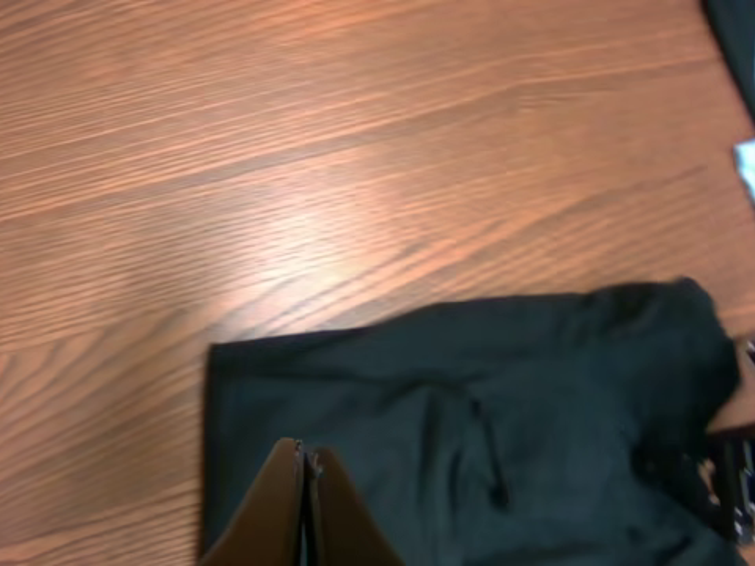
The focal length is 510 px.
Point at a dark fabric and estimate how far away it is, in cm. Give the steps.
Position in the image: (496, 406)
Endpoints: (205, 422), (707, 422)
Size in pixels = 707 - 205 = 502 px
Physical size ~ 39.0 cm
Distance = focal length * physical size / size in pixels = 510 * 39.0 / 502 = 39.6 cm
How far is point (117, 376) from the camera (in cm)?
35.3
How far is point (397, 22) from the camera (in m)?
0.399
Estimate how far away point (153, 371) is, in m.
0.356
